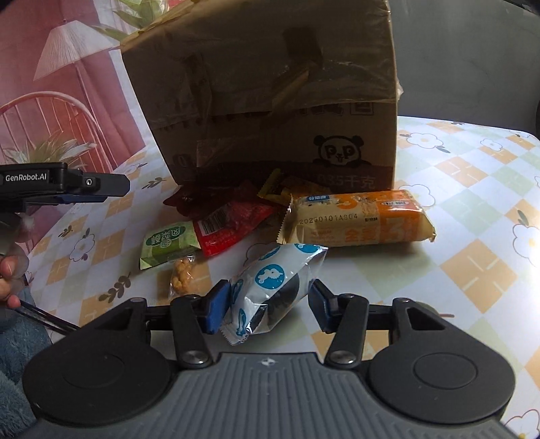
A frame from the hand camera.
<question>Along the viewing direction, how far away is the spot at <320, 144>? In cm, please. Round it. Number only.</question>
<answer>22</answer>
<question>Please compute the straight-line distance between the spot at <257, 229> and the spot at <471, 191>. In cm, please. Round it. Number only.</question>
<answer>24</answer>
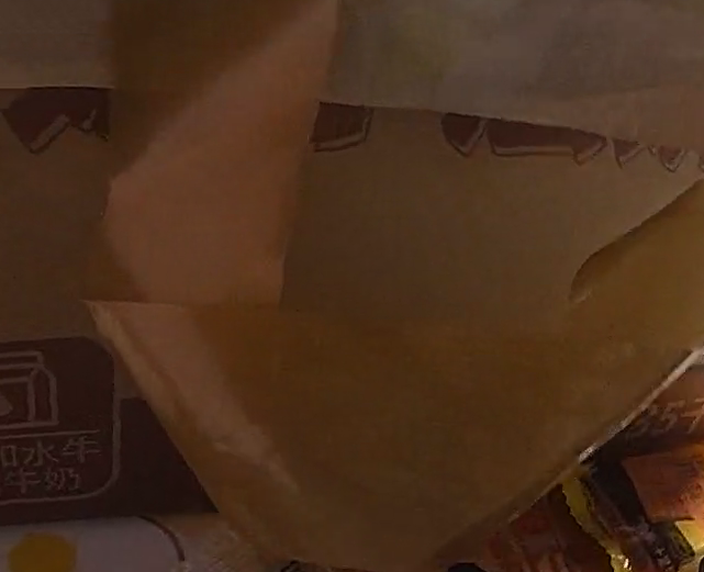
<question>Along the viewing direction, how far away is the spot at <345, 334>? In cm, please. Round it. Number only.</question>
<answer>10</answer>
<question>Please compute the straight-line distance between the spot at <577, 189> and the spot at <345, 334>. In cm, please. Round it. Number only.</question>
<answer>5</answer>
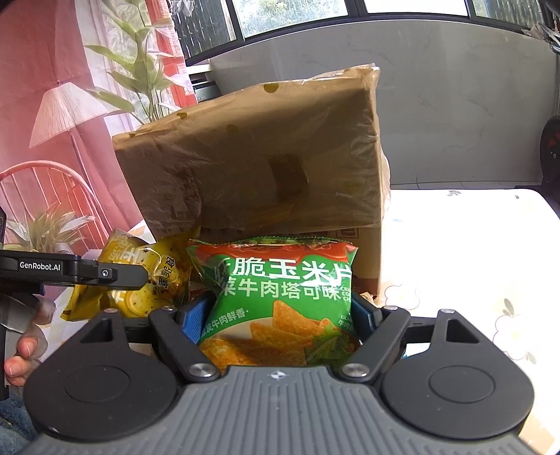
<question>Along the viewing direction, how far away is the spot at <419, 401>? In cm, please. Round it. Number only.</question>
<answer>4</answer>
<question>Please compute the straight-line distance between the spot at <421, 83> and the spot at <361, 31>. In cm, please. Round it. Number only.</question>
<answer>42</answer>
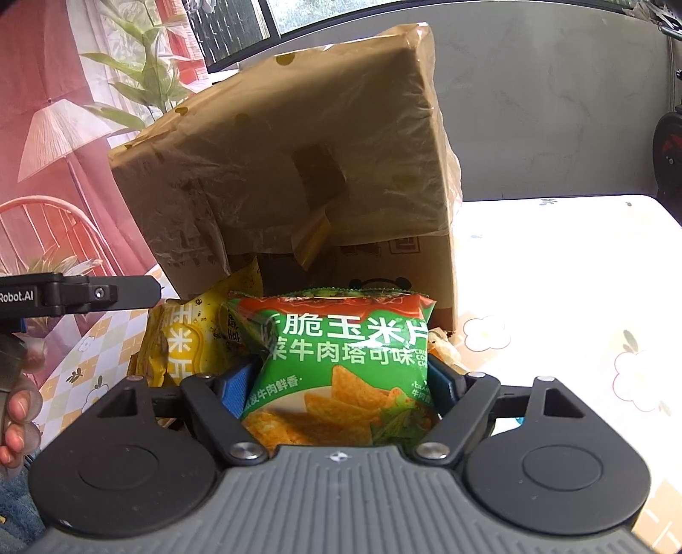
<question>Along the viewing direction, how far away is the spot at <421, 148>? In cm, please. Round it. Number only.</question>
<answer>16</answer>
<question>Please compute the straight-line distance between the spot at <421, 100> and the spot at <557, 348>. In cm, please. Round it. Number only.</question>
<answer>20</answer>
